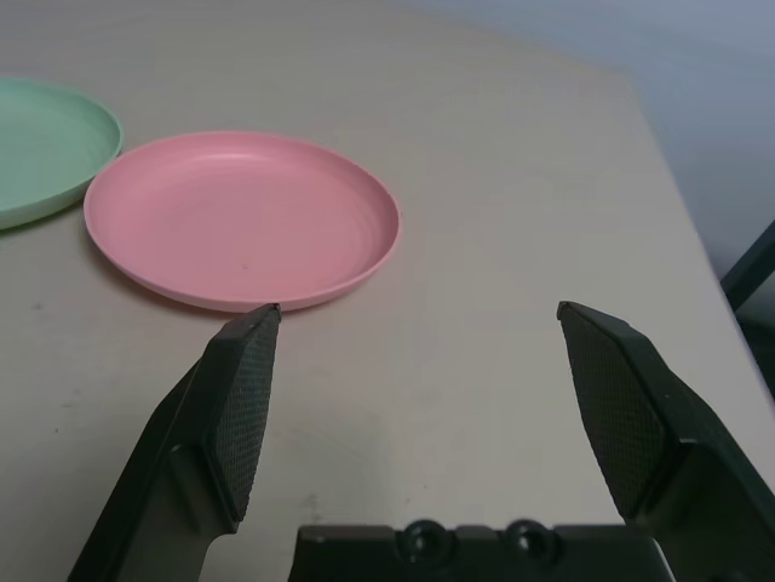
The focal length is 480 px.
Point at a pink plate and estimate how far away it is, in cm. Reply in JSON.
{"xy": [244, 218], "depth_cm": 31.6}
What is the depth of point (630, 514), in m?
0.085
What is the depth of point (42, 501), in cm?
17.7
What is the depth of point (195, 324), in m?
0.251
